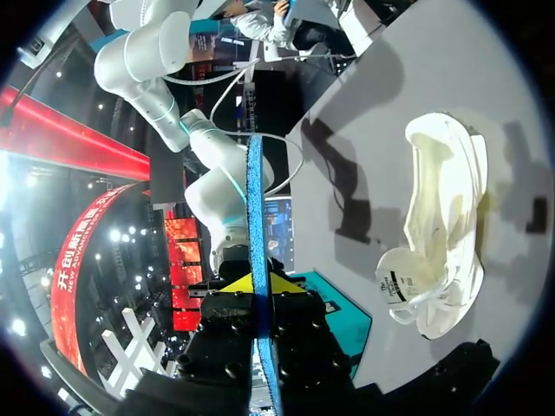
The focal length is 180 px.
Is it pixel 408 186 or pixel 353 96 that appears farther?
pixel 353 96

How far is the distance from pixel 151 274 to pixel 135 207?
2.18 meters

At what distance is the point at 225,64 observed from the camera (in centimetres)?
338.0

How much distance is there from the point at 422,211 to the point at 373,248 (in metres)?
0.21

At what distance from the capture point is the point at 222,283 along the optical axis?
0.584 ft

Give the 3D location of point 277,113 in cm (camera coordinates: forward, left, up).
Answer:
(229.2, -7.9, 129.9)

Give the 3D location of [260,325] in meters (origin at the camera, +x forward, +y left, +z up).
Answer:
(0.082, 0.006, -0.062)

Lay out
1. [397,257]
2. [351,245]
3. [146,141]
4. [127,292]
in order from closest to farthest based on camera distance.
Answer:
1. [397,257]
2. [351,245]
3. [127,292]
4. [146,141]

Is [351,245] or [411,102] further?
[351,245]

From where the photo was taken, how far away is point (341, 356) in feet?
0.16

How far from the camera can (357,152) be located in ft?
1.25

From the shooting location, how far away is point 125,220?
3.79 m

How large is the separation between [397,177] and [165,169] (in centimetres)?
236.4

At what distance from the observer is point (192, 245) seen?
5.37 meters

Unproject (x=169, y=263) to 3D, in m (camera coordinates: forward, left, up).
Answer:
(5.181, 3.341, -1.823)

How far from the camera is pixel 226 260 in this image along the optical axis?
0.677ft

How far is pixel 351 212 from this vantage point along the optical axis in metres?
0.43

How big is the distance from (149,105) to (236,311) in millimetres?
483

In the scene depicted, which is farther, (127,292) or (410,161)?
(127,292)

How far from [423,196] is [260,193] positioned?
0.20 metres

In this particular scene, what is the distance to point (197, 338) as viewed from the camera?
0.192 feet

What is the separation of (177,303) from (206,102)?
233.14 inches

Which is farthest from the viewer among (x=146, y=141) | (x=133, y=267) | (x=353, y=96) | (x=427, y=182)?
(x=146, y=141)
